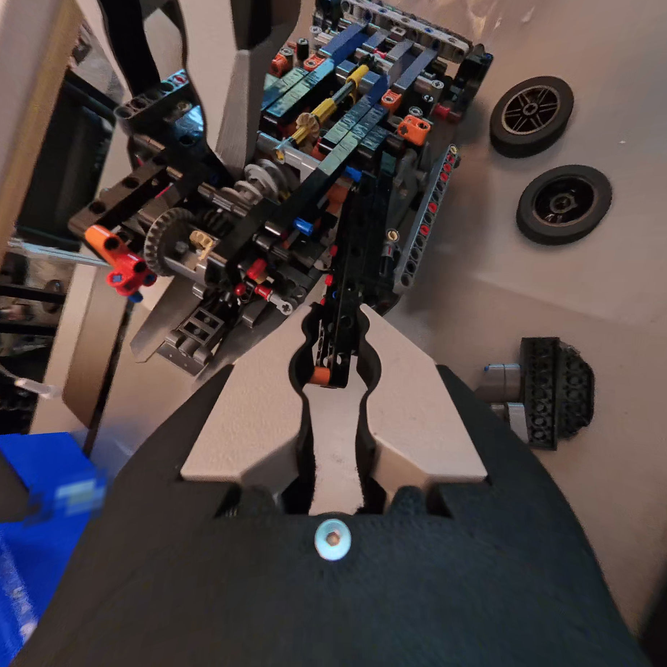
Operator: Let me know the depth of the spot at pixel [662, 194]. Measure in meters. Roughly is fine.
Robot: 0.16 m
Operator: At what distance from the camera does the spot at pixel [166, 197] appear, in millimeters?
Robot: 116 mm
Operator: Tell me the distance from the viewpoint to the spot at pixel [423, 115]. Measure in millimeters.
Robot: 160 mm
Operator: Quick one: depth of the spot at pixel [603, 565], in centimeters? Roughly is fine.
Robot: 15 cm
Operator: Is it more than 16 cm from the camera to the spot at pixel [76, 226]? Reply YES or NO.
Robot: NO
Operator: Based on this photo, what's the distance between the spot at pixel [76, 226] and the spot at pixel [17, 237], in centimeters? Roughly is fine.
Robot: 116 cm
